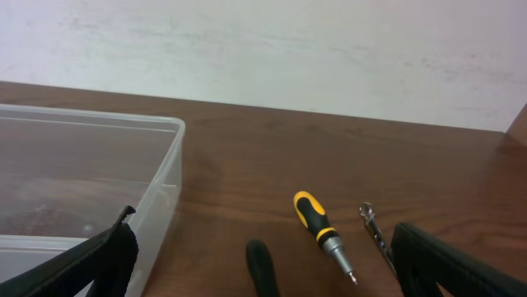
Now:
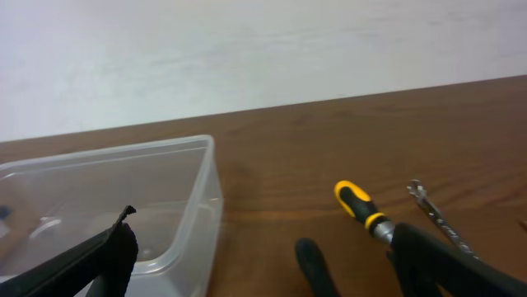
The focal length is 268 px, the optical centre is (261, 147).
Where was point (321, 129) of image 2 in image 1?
[290, 137]
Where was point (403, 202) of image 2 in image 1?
[353, 222]
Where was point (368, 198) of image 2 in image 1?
[323, 212]
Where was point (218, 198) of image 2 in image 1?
[176, 185]
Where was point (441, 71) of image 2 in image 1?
[406, 109]
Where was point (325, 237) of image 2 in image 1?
[276, 242]
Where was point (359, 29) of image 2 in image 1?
[344, 52]
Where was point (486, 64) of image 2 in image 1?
[443, 112]
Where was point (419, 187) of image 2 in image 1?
[370, 210]
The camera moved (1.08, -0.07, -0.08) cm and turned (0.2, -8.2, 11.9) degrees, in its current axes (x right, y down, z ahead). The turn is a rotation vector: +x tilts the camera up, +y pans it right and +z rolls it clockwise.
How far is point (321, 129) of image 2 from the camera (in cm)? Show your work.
Match in image 1: (290, 137)
Lens distortion: small
Without the rotation = (290, 137) rotated by (-0.2, 8.2, -11.9) degrees = (327, 128)
Parallax in x = 327 - 321 = 6 px, too small to triangulate
Estimated depth ≈ 49.7 cm
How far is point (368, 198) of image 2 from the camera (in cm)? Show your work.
Match in image 1: (323, 212)
Lens distortion: small
Without the rotation = (323, 212) rotated by (-0.2, 8.2, -11.9) degrees = (378, 197)
Parallax in x = 378 - 368 = 10 px
Pixels from centre = 378 - 261 = 117 px
Depth = (focal length × move right - pixels from centre × move ahead) / parallax = (268 × 1.08 - 117 × (-0.08)) / 10 = (289.44 - (-9.36)) / 10 = 298.8 / 10 = 29.9 cm
